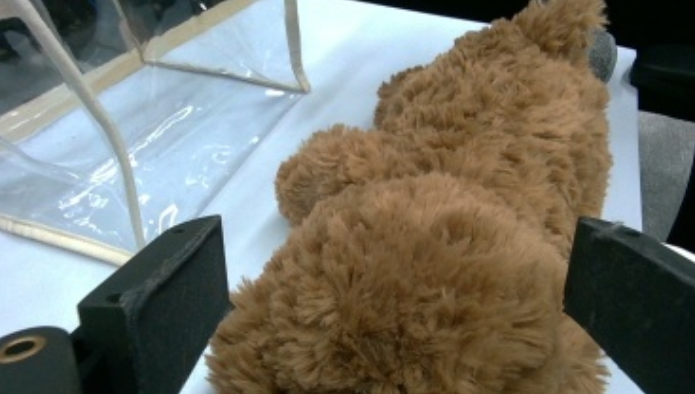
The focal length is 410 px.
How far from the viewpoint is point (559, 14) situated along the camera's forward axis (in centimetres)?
21.2

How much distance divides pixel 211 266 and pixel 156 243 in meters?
0.012

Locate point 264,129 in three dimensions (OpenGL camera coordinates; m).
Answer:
(-0.077, 0.062, -0.384)

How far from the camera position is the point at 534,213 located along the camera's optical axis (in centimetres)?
15.3

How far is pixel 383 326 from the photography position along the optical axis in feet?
0.374

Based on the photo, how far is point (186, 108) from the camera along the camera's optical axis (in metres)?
0.408

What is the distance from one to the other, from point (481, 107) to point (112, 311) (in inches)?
6.60

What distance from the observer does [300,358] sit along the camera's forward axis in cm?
12.1

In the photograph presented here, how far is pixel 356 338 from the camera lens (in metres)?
0.116

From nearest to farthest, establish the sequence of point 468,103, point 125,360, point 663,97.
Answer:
1. point 125,360
2. point 468,103
3. point 663,97

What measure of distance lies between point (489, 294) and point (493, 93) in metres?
0.108

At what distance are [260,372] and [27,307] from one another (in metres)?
0.212

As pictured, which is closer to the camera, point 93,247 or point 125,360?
point 125,360

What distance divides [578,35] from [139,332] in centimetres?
23.5

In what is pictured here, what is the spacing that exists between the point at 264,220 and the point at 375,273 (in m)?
0.196

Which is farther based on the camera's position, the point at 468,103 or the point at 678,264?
the point at 468,103

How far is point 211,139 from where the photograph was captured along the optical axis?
0.375m

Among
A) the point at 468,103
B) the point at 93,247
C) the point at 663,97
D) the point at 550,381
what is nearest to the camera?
the point at 550,381

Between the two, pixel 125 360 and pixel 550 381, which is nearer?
pixel 125 360

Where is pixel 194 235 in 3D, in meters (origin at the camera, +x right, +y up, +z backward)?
(-0.031, -0.008, -0.085)

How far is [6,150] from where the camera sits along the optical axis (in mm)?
368

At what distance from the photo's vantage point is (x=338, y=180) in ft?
0.647

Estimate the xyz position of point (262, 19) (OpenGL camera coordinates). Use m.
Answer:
(-0.113, 0.235, -0.555)
